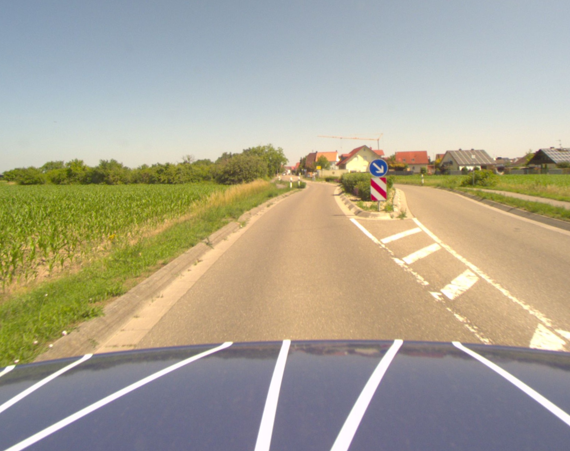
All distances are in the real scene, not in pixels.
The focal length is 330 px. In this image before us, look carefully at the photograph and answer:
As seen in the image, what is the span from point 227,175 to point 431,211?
60.1 metres

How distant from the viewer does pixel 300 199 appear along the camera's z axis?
20535 mm

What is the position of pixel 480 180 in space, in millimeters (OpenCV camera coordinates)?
(18618, -4267, 31106)

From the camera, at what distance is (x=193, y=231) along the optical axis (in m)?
9.30

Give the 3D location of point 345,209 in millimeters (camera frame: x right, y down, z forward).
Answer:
(2549, -691, 14000)

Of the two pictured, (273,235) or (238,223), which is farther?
(238,223)

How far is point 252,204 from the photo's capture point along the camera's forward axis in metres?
16.1

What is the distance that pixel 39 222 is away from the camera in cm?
1247

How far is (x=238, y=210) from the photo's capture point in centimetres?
1297

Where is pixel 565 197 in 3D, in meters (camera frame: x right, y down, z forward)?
(15.41, -1.57, 18.02)

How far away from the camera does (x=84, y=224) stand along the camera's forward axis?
12.8 m

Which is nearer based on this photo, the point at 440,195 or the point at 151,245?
the point at 151,245

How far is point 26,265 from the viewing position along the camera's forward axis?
7.13 meters

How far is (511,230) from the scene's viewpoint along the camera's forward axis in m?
8.99

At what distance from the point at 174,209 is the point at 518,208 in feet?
46.9

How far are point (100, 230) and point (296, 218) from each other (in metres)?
6.64

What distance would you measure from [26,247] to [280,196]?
48.6ft

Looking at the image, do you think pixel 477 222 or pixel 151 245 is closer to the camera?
pixel 151 245

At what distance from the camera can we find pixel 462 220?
10775mm

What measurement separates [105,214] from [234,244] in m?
9.23

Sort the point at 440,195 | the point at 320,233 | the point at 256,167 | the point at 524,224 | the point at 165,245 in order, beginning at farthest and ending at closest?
the point at 256,167, the point at 440,195, the point at 524,224, the point at 320,233, the point at 165,245

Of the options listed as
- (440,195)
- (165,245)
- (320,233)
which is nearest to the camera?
(165,245)

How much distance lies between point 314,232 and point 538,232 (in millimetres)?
5861
